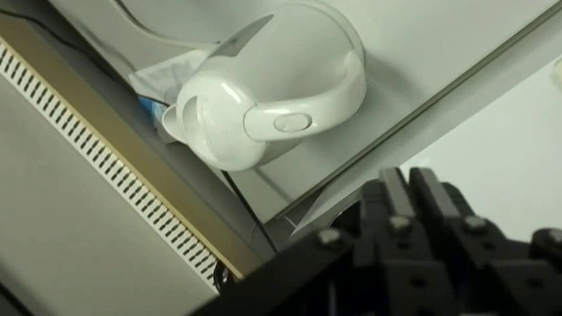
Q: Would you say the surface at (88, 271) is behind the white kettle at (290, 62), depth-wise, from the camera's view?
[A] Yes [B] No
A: A
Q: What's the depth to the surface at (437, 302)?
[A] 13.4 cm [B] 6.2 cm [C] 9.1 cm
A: C
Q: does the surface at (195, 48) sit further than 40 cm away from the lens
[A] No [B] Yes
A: B
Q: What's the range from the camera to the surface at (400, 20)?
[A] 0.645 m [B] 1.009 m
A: A
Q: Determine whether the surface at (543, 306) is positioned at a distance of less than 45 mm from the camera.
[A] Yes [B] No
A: B
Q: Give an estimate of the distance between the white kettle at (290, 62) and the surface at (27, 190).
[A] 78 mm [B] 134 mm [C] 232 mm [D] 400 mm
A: D
